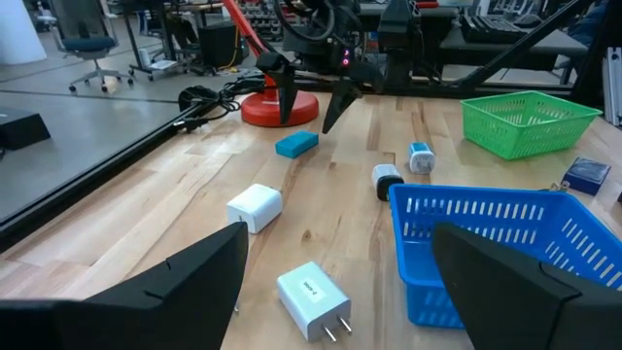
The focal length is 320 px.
- How much is the width of the white plug adapter seen at (313, 298)?
- Around 4.0 cm across.
- distance from camera to the white plug adapter seen at (313, 298)?
- That's 21.7 cm.
